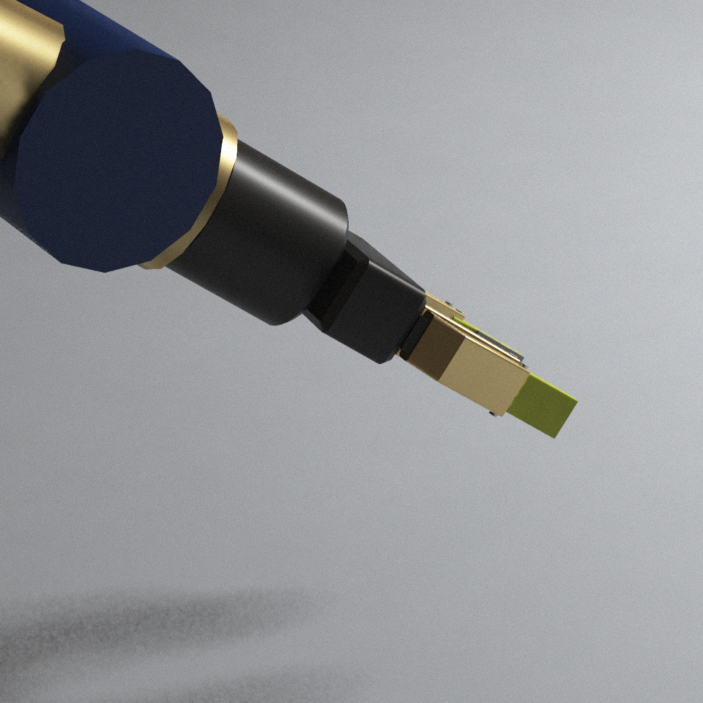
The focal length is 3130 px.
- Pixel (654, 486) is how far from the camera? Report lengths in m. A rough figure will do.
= 1.7
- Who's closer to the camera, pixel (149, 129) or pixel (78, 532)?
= pixel (149, 129)
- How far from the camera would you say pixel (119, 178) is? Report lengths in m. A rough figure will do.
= 1.4
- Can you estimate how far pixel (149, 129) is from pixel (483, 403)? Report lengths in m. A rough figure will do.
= 0.2
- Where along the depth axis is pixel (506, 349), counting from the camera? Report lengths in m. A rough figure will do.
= 1.6
